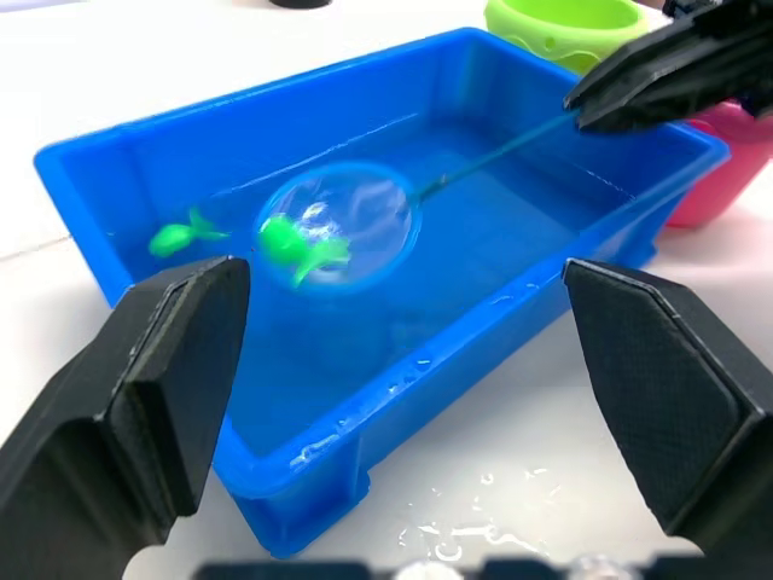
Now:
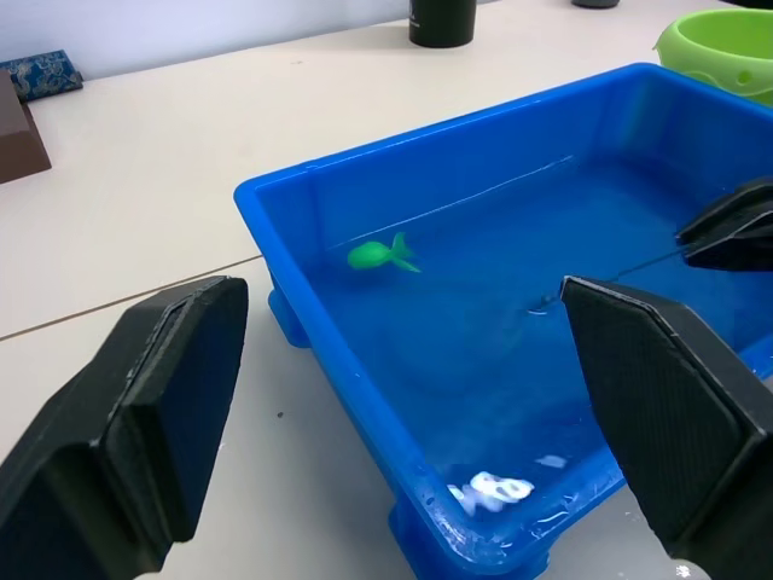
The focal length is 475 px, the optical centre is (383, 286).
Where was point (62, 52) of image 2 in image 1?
out of view
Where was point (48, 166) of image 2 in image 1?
out of view
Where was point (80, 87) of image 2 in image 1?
out of view
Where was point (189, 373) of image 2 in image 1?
on the gripper
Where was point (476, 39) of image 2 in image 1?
out of view
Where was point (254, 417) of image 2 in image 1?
hidden
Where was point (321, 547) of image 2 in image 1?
hidden
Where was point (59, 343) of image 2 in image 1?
out of view
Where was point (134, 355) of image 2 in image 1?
on the gripper
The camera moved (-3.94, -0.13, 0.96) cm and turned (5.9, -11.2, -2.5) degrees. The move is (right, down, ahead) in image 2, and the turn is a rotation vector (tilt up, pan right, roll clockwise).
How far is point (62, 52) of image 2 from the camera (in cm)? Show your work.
Match in image 1: out of view, so can't triangulate
Estimated depth ≈ 47.8 cm
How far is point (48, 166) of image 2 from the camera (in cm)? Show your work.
Match in image 1: out of view, so can't triangulate
Estimated depth ≈ 38.8 cm
